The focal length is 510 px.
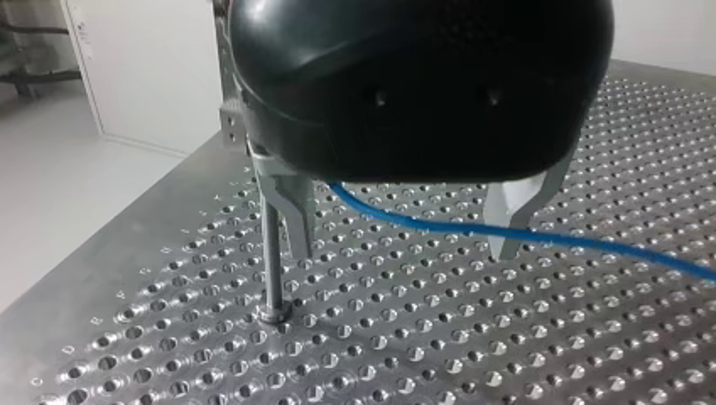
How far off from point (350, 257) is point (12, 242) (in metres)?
1.34

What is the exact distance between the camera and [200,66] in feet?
4.58

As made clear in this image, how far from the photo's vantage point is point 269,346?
26.7cm

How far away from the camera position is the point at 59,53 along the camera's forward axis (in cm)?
180.9

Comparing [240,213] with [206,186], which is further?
[206,186]

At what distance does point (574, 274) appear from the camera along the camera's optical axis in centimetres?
33.2

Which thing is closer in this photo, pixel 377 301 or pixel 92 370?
pixel 92 370

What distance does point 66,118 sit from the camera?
5.853ft

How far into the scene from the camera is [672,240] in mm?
360

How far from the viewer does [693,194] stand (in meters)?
0.40

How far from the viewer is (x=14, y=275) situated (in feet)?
4.05

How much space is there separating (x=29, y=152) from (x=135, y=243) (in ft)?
5.25

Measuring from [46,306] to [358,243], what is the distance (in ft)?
0.59

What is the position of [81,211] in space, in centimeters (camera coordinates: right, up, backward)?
(-77.7, 1.8, -142.2)

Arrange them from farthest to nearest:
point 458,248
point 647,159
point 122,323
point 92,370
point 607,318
point 647,159 > point 458,248 > point 607,318 > point 122,323 > point 92,370

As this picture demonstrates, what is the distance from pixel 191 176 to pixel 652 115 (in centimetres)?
44.1

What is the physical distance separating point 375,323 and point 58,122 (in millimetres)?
1862

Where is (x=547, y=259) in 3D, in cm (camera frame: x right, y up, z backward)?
(12.0, -2.6, -33.4)

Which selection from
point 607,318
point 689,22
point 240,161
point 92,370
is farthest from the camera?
point 689,22

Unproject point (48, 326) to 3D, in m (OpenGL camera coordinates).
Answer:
(-0.164, -0.056, -0.268)

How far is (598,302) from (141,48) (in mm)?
1446

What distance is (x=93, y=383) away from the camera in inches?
9.61

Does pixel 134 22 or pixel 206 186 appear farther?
pixel 134 22
